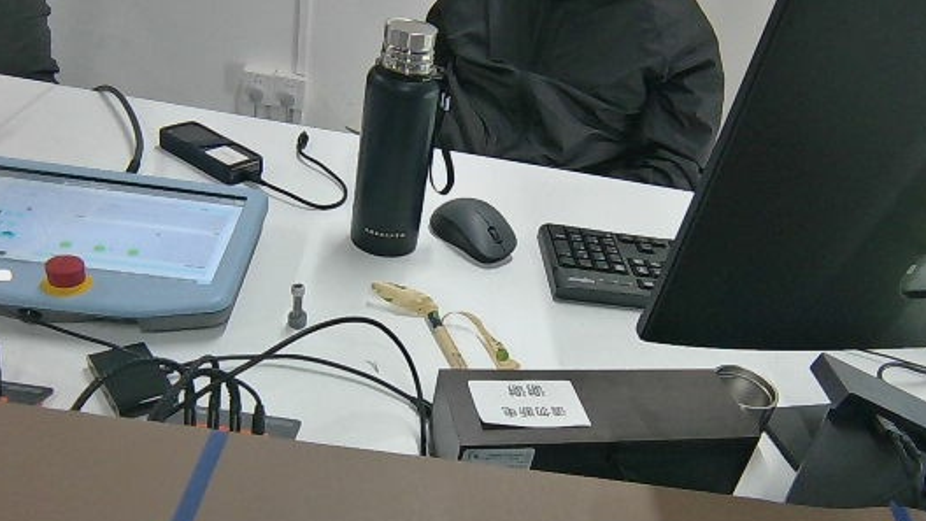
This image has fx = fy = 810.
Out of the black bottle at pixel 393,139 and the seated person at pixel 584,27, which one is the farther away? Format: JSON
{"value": "seated person"}
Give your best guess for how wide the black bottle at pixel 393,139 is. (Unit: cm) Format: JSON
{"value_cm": 6.6}
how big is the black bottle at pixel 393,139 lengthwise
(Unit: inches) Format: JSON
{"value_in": 9.0}
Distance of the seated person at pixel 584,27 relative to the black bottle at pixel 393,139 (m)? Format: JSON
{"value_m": 0.697}
